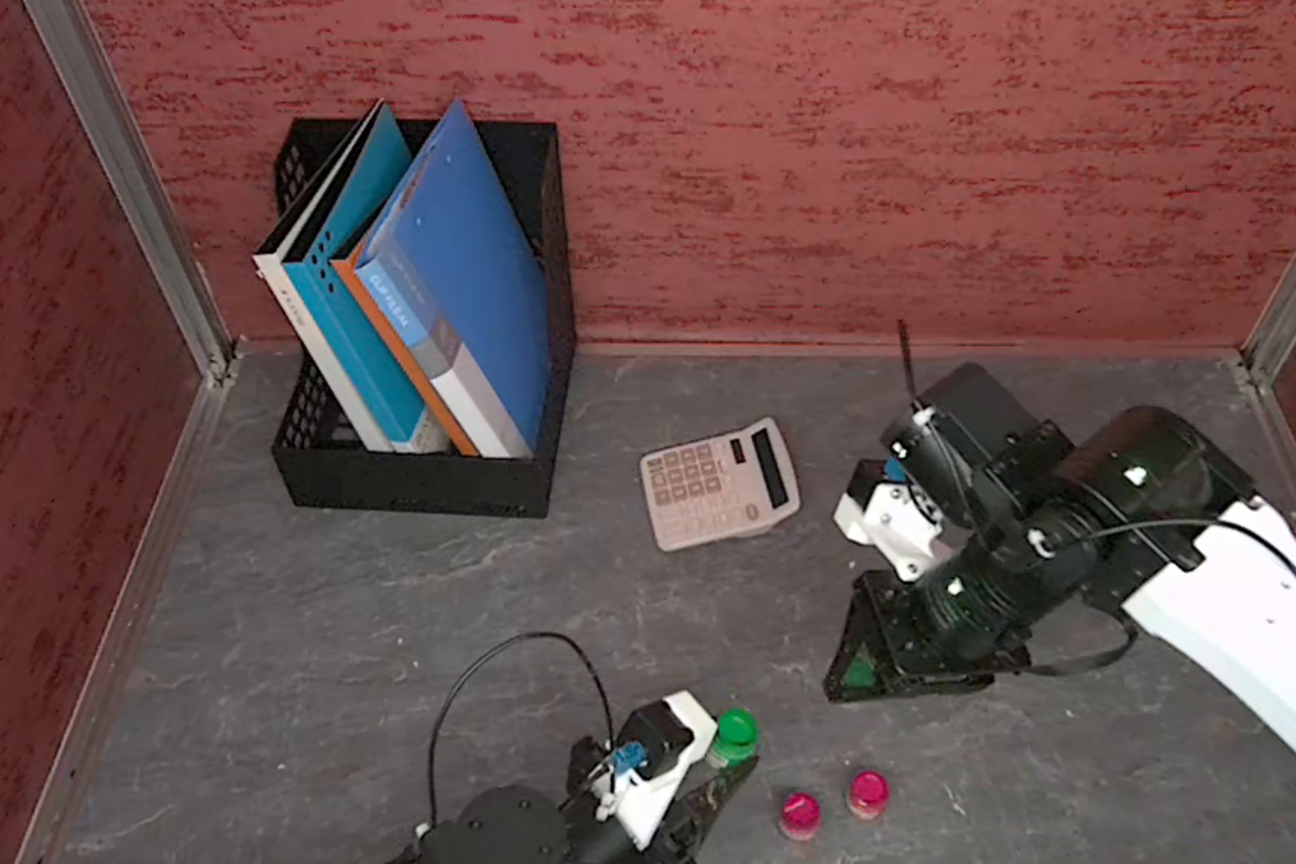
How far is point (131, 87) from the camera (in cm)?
101.5
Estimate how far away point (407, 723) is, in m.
0.949
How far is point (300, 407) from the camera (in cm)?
108.7
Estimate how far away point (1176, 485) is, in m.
0.480
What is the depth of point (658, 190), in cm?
110.1
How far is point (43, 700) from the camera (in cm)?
95.6
